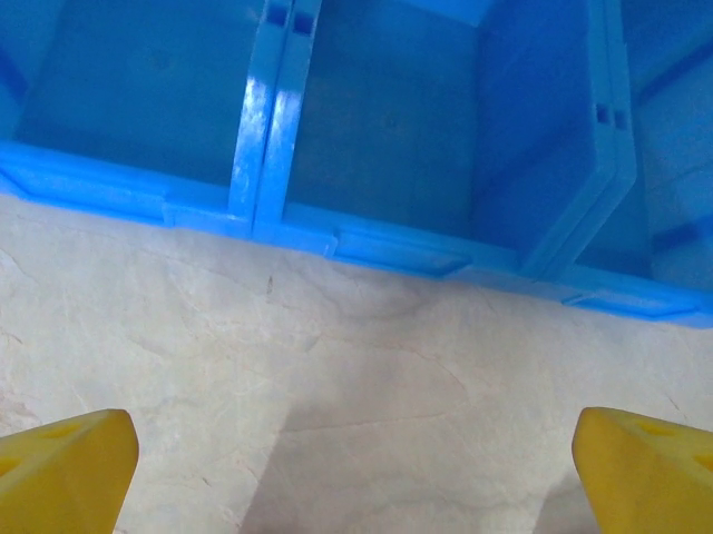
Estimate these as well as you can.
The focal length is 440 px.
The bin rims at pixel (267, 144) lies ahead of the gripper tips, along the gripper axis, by 12.0 cm.
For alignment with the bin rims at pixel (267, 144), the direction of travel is left.
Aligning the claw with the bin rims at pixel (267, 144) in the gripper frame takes 3.5 cm left and 3.9 cm up.
